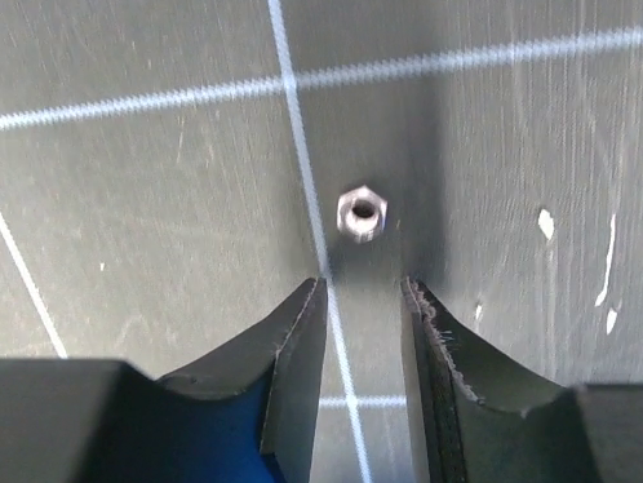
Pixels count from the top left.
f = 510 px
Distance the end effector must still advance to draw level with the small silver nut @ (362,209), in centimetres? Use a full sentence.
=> Only counting the approach direction, the small silver nut @ (362,209) is forward of the fingertip plane by 1.4 cm.
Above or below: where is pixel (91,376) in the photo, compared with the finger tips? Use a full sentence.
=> Pixel (91,376) appears below the finger tips in the photo.
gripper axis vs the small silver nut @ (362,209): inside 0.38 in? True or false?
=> false
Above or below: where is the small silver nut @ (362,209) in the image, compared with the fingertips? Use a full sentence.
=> In the image, the small silver nut @ (362,209) is above the fingertips.
